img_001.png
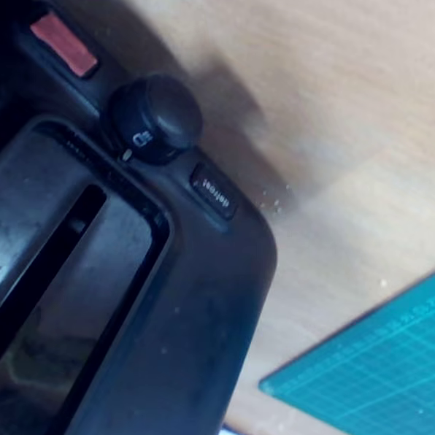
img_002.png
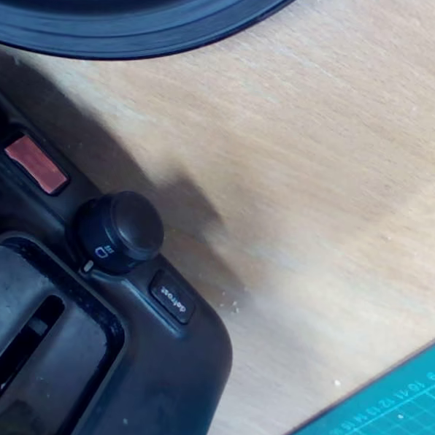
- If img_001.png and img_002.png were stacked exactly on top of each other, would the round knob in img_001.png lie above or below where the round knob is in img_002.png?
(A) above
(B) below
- A
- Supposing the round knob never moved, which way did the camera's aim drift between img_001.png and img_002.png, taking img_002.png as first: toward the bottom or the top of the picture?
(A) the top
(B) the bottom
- B
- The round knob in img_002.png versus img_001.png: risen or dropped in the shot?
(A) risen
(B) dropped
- B
